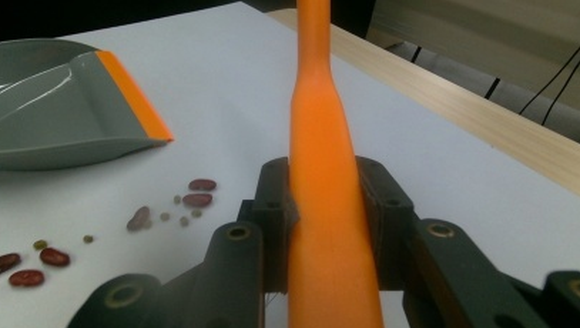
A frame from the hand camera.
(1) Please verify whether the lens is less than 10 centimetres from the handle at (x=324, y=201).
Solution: Yep
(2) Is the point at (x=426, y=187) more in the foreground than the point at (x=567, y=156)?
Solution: Yep
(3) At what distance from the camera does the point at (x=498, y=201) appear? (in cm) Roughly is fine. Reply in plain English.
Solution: The point at (x=498, y=201) lies at roughly 20 centimetres from the camera.
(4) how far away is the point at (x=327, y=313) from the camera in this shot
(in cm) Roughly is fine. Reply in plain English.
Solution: The point at (x=327, y=313) is at a depth of 7 centimetres.
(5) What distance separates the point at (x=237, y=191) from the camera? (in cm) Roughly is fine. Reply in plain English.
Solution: Looking through the camera, the point at (x=237, y=191) is about 20 centimetres away.
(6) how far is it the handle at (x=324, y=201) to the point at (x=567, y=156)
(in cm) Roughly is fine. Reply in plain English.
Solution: Between the handle at (x=324, y=201) and the point at (x=567, y=156), the distance is 29 centimetres.
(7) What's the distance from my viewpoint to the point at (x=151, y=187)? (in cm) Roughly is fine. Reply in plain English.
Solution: In camera coordinates, the point at (x=151, y=187) has a depth of 20 centimetres.
